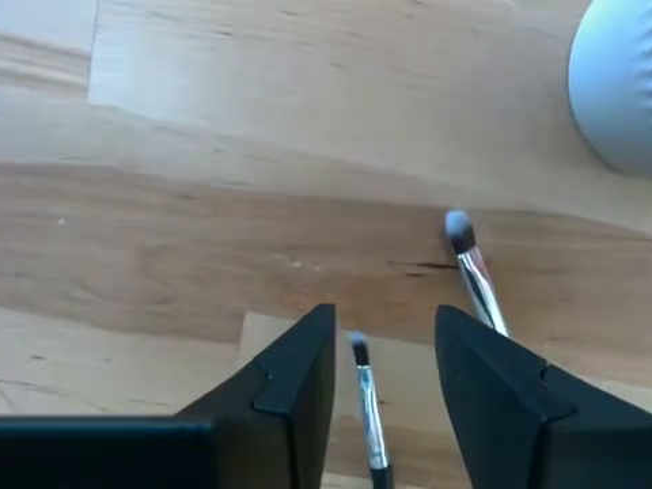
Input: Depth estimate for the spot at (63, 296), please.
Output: 4.6 in
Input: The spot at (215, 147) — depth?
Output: 4.3 in
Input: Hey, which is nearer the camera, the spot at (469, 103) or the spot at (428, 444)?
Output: the spot at (469, 103)
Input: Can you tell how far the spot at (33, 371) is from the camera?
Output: 4.8 in
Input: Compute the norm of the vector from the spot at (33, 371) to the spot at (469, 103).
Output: 5.3 in
